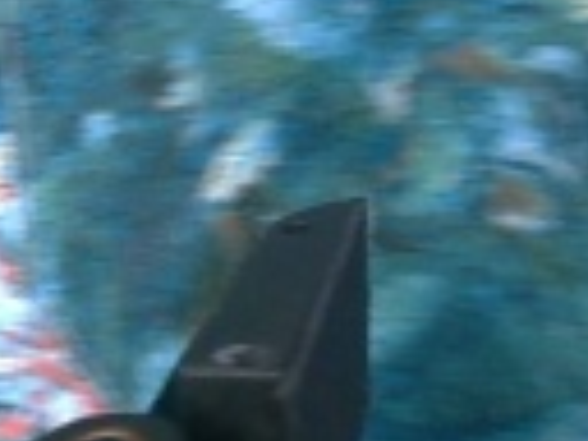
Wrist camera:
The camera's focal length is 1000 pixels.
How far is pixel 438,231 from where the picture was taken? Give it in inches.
Around 5.4 in
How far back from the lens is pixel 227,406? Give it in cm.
Around 7.4 cm
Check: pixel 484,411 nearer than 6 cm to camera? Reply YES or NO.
NO
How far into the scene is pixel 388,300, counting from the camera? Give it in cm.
Around 13.6 cm
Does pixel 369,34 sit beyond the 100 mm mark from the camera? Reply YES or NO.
YES
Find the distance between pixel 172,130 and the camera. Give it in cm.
Around 14.8 cm
